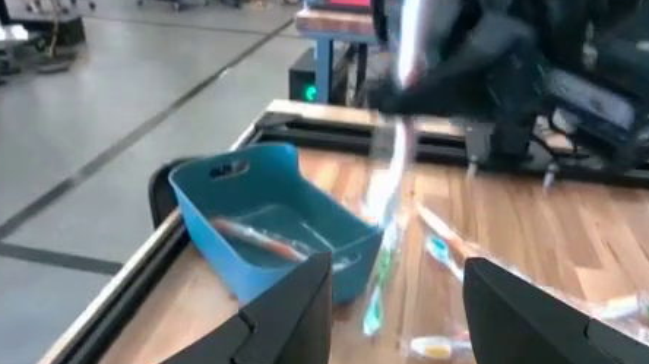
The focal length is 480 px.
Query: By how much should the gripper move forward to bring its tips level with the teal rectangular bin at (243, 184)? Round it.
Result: 41 cm
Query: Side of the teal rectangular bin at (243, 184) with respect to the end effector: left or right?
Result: left
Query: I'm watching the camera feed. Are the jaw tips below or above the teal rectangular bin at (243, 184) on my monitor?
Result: below
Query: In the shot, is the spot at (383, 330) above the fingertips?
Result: no
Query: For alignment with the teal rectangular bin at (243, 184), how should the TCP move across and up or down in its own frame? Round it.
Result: left 14 cm, down 11 cm
